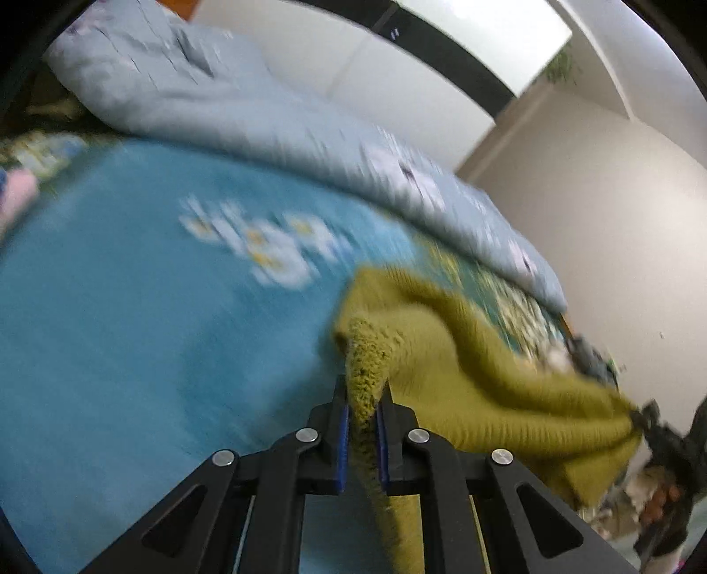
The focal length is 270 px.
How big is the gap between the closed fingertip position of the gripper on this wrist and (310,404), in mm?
100

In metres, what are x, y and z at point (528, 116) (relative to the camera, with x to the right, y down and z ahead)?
(2.160, -2.450, 2.248)

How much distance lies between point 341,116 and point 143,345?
0.878 metres

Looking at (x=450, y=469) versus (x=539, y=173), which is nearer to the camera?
(x=450, y=469)

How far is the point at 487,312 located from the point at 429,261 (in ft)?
0.511

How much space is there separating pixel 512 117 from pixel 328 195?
3.631 meters

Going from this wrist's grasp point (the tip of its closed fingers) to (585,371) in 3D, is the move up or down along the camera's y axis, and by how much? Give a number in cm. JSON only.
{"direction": "down", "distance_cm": 8.5}

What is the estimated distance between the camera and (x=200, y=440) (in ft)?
0.487

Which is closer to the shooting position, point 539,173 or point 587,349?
point 587,349

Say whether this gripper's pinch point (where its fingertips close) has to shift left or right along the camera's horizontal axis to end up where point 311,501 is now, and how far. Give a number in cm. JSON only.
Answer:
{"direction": "left", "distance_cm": 3.3}

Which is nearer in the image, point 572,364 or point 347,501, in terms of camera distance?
point 347,501

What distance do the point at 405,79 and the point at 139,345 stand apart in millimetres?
1815

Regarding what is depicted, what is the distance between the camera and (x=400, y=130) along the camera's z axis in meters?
1.456

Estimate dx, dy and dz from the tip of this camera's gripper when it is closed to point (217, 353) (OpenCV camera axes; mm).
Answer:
(-113, 0, 66)

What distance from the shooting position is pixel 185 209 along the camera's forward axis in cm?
26.8

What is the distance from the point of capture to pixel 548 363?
423 mm

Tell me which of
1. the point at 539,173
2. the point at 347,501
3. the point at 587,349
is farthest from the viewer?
the point at 539,173

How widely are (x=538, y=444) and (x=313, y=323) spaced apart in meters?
0.227

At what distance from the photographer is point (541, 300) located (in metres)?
0.772

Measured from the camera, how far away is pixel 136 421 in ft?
0.420

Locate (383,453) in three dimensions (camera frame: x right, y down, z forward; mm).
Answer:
(7, 42, 71)

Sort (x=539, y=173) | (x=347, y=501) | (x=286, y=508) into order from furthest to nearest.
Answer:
(x=539, y=173) > (x=347, y=501) > (x=286, y=508)

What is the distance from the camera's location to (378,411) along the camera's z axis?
9.3cm

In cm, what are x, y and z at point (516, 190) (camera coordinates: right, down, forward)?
(175.1, -131.7, 240.6)

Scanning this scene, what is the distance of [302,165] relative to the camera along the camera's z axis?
1.404 ft

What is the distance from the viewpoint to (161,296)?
0.194m

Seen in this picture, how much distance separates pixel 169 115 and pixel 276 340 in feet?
1.464
